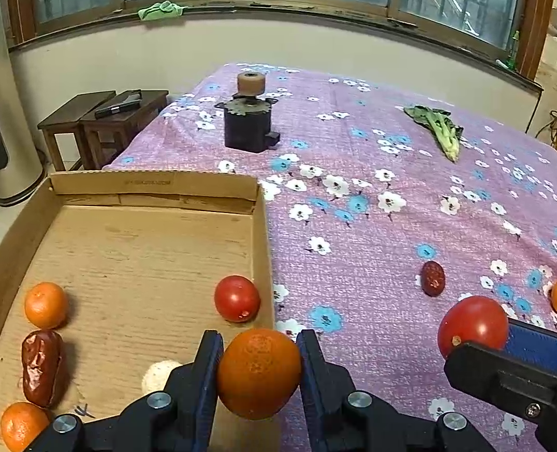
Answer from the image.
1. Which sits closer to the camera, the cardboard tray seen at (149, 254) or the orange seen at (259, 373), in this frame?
the orange
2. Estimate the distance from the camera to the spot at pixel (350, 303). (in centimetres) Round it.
about 23 cm
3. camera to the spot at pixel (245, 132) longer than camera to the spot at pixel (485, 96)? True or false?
false
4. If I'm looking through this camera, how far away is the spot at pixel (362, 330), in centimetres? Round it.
about 21 cm
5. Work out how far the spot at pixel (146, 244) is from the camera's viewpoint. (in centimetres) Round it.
about 24 cm
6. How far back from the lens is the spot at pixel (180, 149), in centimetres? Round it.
about 35 cm
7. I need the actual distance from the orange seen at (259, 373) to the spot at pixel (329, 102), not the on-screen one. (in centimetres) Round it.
about 53 cm
